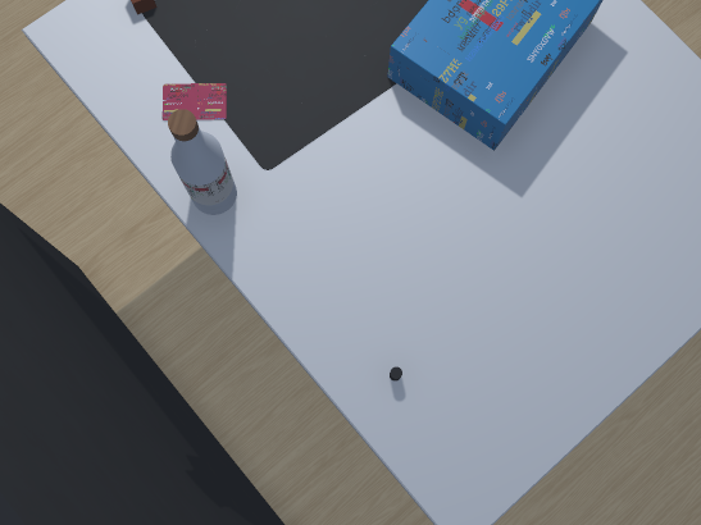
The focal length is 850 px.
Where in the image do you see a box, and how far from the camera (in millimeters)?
(495,33), 1105 millimeters

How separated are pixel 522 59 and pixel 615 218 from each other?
0.815ft

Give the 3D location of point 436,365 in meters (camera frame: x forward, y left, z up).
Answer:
(1.084, -0.110, -0.132)

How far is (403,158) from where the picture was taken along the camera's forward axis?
3.790 feet

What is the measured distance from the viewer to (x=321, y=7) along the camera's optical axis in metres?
1.21

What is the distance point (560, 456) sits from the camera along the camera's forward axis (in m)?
1.06

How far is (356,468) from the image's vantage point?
187.0 cm

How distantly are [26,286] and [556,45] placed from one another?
75.7 cm

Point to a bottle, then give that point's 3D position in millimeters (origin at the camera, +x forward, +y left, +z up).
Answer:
(201,164), at (982, 169, 112)

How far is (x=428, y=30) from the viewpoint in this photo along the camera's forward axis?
3.626ft

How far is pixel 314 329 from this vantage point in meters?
1.09

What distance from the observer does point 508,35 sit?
110.4 centimetres

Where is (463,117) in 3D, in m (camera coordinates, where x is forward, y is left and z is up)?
(1.133, -0.152, 0.195)

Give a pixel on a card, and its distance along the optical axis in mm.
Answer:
[196, 100], 1173 mm

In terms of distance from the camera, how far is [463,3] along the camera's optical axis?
3.660ft

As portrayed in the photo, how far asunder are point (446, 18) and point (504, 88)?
0.12 metres
